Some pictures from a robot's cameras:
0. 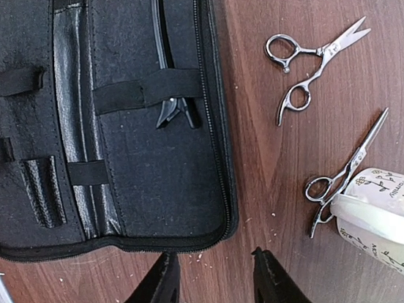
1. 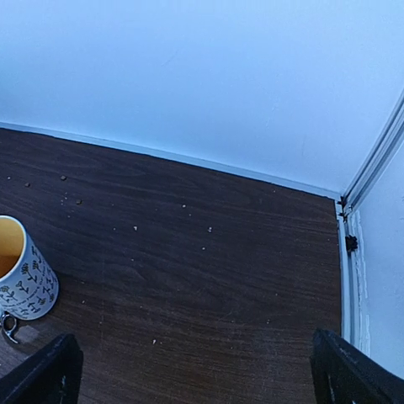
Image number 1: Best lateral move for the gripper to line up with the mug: left.
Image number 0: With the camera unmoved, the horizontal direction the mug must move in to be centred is left.
